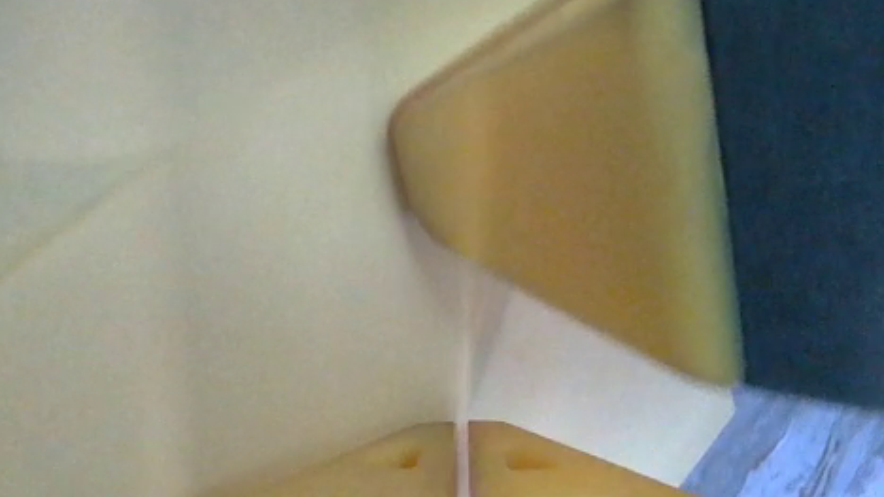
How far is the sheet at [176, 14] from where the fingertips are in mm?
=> 62 mm
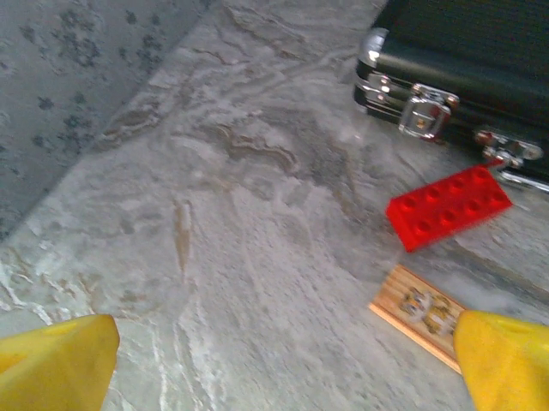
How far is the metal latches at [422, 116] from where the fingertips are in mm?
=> 168 mm
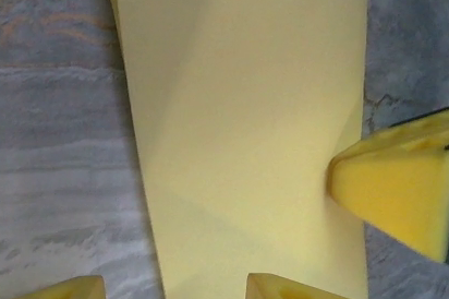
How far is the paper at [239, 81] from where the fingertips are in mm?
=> 60 mm
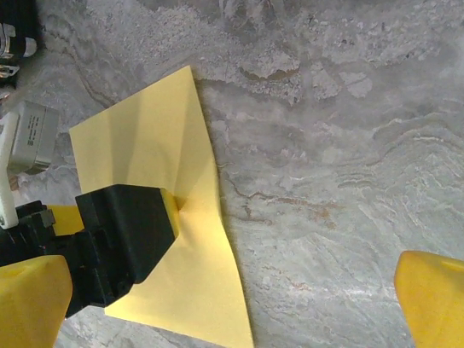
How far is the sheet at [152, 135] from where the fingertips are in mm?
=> 188 mm
